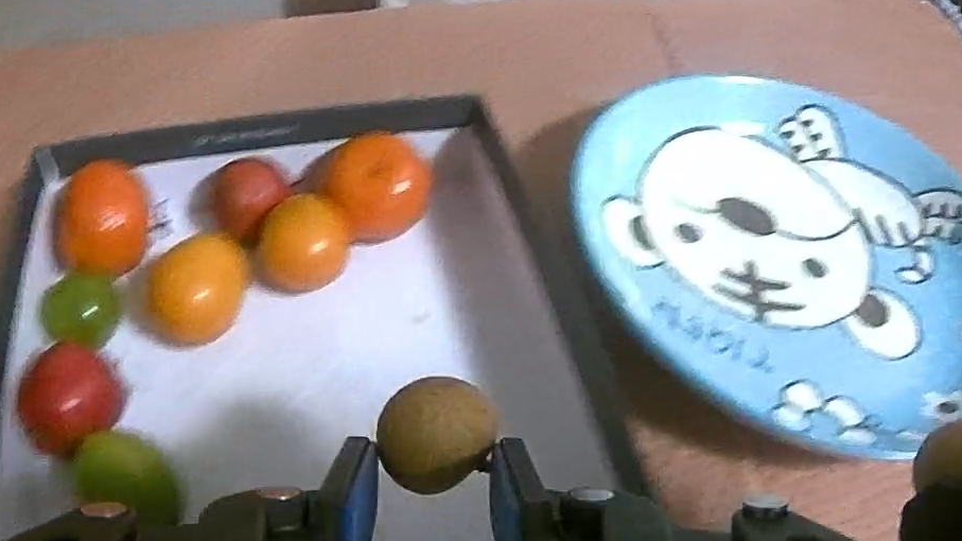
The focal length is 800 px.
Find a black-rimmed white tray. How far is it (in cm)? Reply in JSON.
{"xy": [508, 180], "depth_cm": 27.9}
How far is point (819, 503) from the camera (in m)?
0.23
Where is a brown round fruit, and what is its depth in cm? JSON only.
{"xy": [437, 433], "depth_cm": 15.2}
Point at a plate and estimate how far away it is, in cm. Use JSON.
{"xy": [807, 286], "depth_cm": 29.6}
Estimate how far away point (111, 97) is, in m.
0.36
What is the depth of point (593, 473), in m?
0.21
